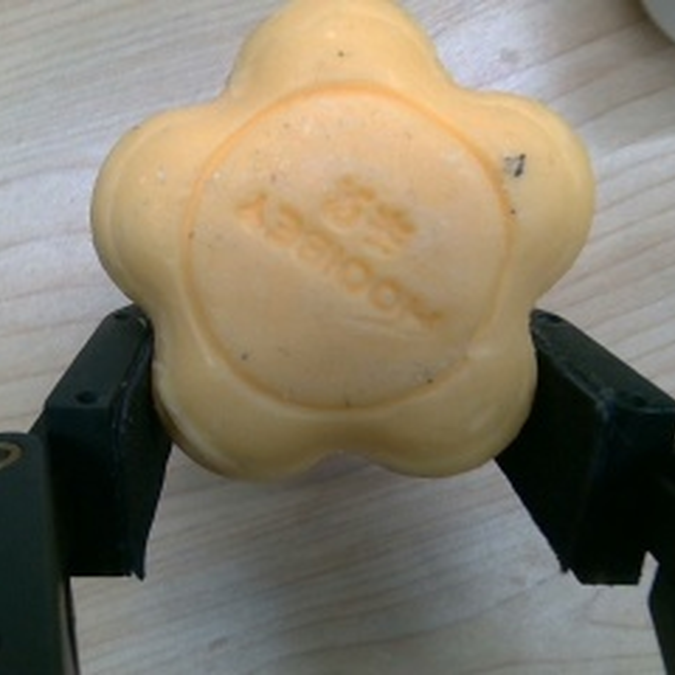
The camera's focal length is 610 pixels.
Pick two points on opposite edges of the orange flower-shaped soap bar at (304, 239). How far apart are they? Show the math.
True size ≈ 5.9 cm
Endpoints: (97, 239), (583, 239)
Size in the image = 583 - 97 = 486 px
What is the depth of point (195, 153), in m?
0.07
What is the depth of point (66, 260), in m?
0.13
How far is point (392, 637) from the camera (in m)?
0.14
